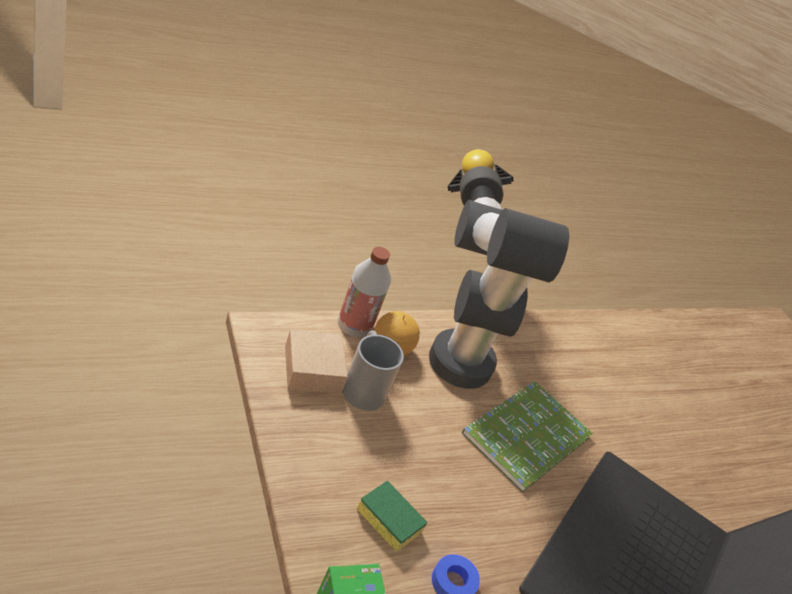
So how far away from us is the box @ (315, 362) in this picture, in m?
1.36 metres.
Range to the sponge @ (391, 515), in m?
1.21 metres.
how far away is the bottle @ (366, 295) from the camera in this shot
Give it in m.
1.42 metres.
